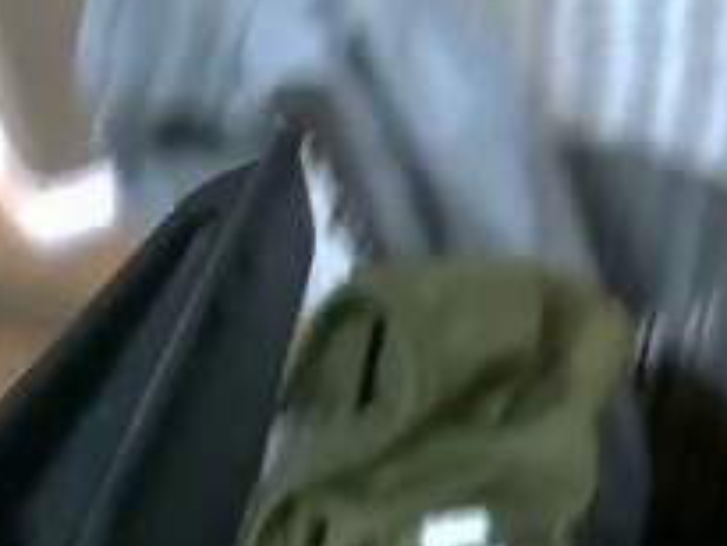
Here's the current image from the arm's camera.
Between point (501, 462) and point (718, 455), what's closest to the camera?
point (501, 462)

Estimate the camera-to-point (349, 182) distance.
approximately 17.5 in

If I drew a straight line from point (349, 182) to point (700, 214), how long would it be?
approximately 14.5 in

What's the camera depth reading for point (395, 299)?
approximately 12.9 in

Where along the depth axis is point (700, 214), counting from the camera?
approximately 29.0 in

